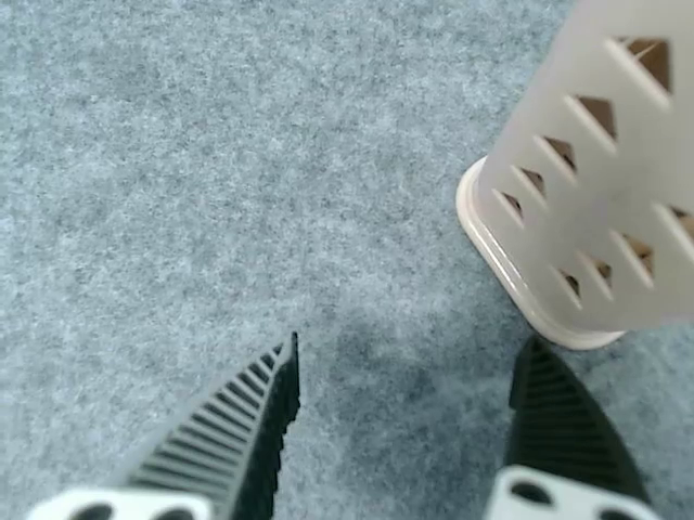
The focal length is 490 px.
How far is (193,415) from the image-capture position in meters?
0.093

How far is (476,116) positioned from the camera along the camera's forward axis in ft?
0.511

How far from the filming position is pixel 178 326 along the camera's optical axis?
0.142 metres

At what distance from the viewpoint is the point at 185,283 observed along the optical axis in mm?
144

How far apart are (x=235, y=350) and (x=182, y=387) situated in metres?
0.018

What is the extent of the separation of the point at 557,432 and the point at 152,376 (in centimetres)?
10.6

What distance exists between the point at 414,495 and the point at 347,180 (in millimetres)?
92

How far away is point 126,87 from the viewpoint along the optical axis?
15.8cm

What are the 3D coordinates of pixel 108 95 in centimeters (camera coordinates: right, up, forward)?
(-7.6, 5.4, 15.8)

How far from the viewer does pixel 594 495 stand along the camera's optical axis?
0.069m

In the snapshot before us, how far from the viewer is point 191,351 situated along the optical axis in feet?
0.460

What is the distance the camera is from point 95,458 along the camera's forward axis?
0.134 metres

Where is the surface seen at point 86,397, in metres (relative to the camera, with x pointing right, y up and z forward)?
(-0.072, -0.037, 0.137)

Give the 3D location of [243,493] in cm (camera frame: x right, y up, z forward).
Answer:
(-1.6, -3.6, 7.7)

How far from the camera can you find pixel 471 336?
0.141 meters

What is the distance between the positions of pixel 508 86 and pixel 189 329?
0.409ft

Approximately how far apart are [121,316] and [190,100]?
7.1 cm

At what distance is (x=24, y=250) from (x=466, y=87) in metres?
0.145
